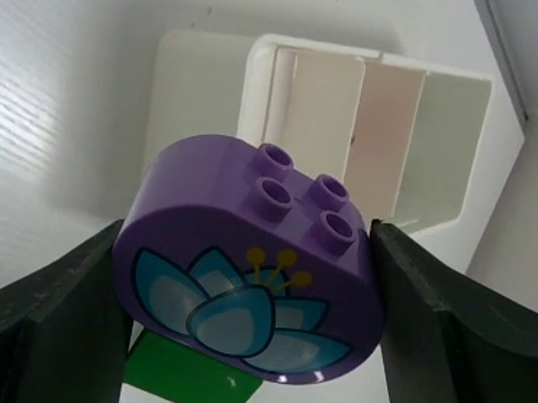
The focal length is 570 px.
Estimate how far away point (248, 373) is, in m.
0.13
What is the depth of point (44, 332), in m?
0.09
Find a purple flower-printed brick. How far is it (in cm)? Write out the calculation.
Location: (242, 252)
Opposite edges: (134, 203), (381, 311)
Size in pixels = sqrt((381 - 134)^2 + (311 - 203)^2) = 270 px
Physical size ≈ 5.7 cm
Depth = focal length * physical size / size in pixels = 570 * 5.7 / 270 = 12.0 cm
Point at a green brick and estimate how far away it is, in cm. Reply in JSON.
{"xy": [166, 368], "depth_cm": 13.3}
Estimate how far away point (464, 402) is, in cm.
7.4
